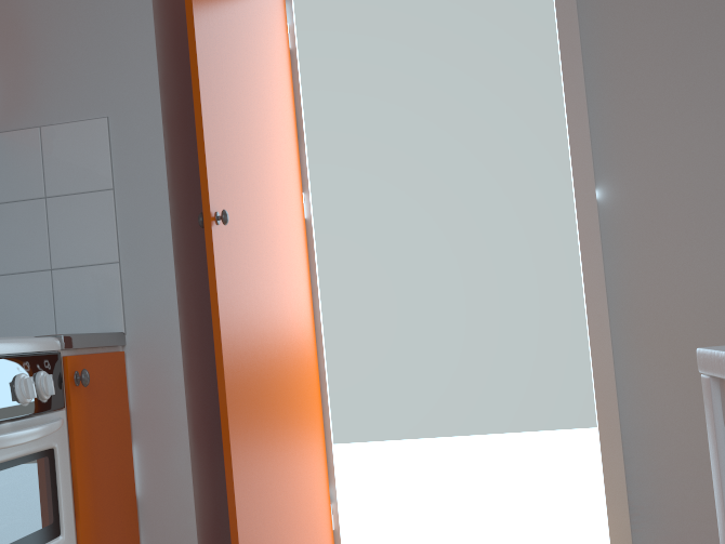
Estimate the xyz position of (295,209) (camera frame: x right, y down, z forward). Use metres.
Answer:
(-0.22, -0.20, 3.10)

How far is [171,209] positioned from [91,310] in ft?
1.08

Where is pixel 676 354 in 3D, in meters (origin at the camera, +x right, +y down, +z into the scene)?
(0.97, 0.26, 3.09)

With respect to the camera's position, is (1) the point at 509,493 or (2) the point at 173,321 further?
(1) the point at 509,493

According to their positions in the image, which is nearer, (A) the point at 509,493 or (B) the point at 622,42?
(B) the point at 622,42

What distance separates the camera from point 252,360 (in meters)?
2.53

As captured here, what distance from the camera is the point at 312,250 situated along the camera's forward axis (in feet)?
10.6

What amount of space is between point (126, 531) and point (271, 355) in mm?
668

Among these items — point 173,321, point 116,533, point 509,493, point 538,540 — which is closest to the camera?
point 116,533

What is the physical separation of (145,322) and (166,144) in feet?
1.49

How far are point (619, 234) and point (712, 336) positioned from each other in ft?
1.39

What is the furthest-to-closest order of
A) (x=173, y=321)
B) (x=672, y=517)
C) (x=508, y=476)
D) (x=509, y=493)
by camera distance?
(x=508, y=476) > (x=509, y=493) > (x=672, y=517) > (x=173, y=321)

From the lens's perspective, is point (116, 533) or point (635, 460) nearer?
point (116, 533)

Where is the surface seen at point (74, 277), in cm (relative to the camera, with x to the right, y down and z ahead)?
(-73, 1, 239)

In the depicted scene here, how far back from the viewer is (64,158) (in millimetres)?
2408

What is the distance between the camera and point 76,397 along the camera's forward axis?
2045mm

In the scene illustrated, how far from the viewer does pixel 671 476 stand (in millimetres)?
3071

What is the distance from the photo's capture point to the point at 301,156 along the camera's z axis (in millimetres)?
3241

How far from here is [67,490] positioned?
196 cm

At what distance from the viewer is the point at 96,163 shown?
7.87ft

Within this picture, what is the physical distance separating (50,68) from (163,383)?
87cm

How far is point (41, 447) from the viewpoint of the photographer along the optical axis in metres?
1.86

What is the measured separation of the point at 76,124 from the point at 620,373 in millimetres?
1831
